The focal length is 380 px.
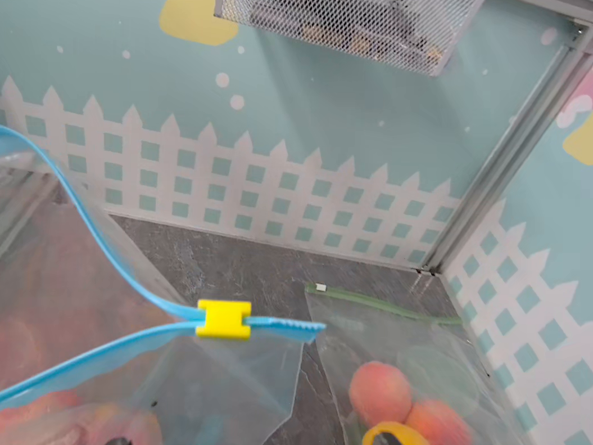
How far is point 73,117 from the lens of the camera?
1.859 feet

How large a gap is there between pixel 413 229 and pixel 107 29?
1.961 feet

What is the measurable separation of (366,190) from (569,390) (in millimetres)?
384

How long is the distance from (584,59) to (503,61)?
99 mm

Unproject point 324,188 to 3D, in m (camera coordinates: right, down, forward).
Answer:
(0.045, -0.054, 0.687)

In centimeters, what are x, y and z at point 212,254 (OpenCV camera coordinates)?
(-13.8, 4.8, 59.9)

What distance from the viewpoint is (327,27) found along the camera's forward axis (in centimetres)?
40.6

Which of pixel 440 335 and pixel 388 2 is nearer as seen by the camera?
pixel 388 2

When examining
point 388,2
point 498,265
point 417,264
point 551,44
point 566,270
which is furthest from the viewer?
point 417,264

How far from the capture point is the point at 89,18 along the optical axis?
0.499 m

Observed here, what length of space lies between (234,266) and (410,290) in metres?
0.314

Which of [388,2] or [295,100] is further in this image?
[295,100]

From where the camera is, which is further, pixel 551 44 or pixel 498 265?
pixel 498 265

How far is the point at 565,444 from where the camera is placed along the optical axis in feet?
1.651

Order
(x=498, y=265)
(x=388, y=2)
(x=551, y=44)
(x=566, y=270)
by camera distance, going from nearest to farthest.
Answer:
(x=388, y=2) < (x=566, y=270) < (x=551, y=44) < (x=498, y=265)

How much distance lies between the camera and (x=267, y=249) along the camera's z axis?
65.0 cm

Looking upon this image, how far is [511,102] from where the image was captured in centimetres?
63.5

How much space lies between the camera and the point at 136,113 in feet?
1.889

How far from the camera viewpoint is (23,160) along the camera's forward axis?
13.0 cm

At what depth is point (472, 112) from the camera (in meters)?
0.638

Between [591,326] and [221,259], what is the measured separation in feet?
1.626

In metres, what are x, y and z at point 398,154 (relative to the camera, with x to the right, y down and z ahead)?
(0.163, -0.102, 0.665)

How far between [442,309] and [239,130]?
443mm
